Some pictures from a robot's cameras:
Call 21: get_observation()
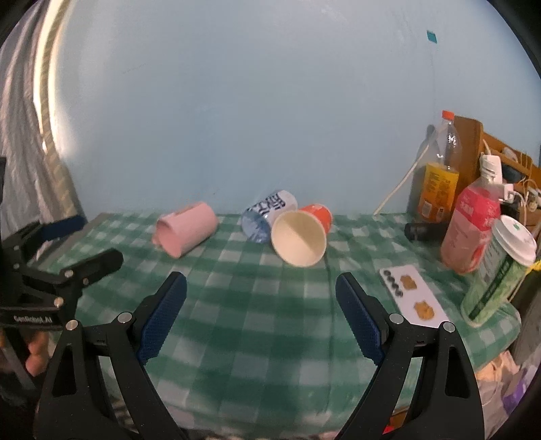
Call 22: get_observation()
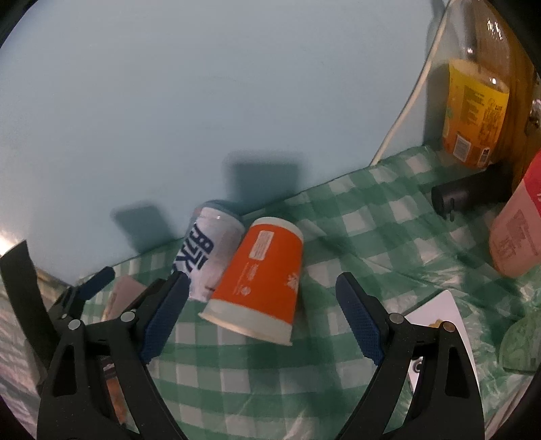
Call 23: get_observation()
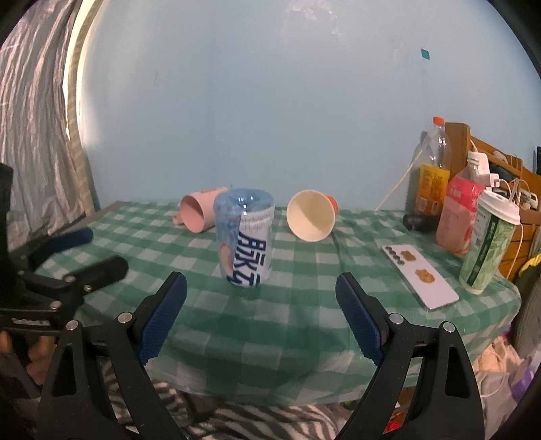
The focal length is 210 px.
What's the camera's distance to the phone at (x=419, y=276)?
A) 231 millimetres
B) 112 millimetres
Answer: A)
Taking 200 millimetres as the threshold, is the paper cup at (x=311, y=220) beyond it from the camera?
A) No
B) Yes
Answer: B)
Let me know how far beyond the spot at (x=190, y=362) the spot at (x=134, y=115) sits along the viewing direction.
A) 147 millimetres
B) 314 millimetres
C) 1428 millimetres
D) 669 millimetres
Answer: B)
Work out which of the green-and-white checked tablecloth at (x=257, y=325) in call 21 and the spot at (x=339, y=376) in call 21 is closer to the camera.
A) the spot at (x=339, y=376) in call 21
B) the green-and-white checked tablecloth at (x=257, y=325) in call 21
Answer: A)
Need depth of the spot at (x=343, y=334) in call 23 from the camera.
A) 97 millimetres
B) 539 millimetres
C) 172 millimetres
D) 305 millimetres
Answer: C)
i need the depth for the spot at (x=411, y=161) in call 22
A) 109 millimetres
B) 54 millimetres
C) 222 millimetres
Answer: C)
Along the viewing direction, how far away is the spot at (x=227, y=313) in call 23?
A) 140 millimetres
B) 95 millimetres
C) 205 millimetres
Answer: C)
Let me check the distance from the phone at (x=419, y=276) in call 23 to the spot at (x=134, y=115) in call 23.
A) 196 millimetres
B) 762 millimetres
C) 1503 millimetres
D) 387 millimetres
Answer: B)
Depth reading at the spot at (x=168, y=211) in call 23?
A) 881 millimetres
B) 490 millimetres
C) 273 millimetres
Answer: B)
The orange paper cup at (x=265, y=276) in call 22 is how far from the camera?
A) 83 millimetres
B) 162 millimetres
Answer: B)
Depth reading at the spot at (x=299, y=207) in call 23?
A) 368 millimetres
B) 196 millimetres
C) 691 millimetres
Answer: A)
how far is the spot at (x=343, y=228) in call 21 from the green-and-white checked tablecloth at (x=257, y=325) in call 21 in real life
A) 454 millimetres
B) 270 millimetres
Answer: B)
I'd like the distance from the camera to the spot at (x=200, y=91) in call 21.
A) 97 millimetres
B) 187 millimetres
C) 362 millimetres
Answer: C)
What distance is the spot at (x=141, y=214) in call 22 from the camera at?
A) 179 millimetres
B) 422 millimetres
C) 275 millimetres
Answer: C)
